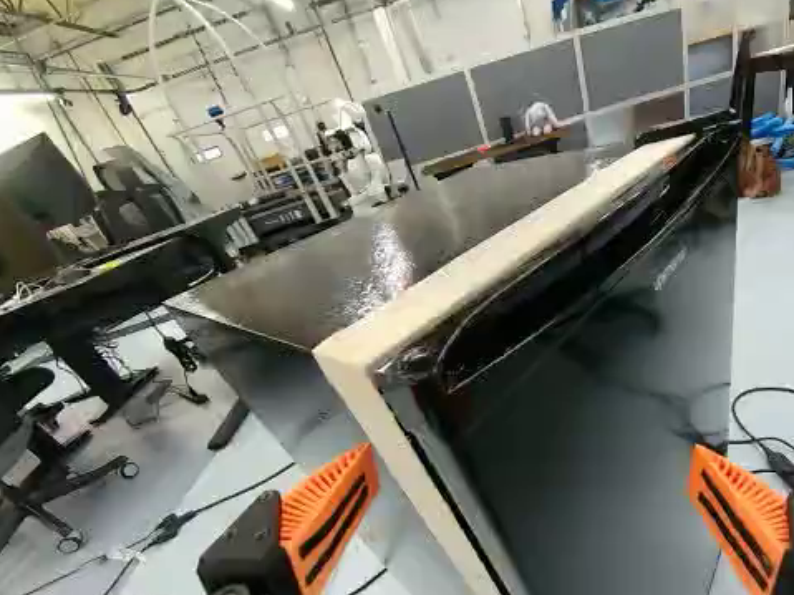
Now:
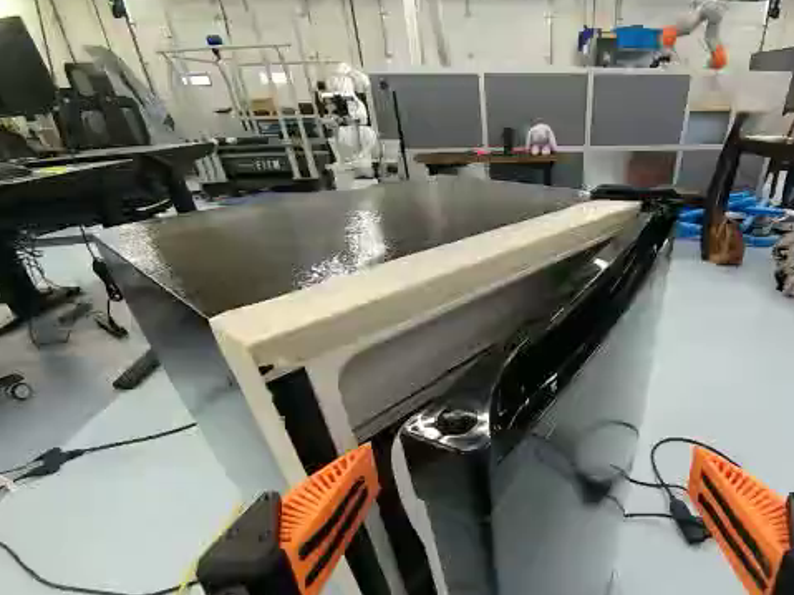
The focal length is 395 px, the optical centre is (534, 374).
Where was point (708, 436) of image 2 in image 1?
[790, 380]
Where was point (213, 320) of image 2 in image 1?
[316, 350]
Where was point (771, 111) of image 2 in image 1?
[775, 23]
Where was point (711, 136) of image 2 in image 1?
[715, 66]
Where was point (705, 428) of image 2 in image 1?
[784, 372]
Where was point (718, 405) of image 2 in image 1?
[792, 344]
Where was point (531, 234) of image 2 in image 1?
[594, 192]
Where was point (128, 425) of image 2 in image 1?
[229, 479]
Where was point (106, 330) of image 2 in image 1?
[189, 400]
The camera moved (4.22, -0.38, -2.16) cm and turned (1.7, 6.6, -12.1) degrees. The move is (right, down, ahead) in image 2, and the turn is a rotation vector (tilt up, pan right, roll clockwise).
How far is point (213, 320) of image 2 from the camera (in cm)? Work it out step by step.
Same point in image 1: (316, 350)
Lens distortion: small
With the camera's turn undone = (316, 350) rotated by (-1.7, -6.6, 12.1) degrees = (263, 307)
Shift in x = 263 - 213 = 50 px
Pixels from centre = 263 - 534 = -271 px
Depth = (focal length * move right - pixels from centre * move ahead) / shift = (395 * 4.22 - (-271) * (-2.16)) / 50 = (1666.9 - 585.36) / 50 = 1081.54 / 50 = 21.6 cm
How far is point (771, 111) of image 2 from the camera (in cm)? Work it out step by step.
Same point in image 1: (775, 23)
Lens distortion: too large to triangulate
Estimated depth ≈ 339.2 cm
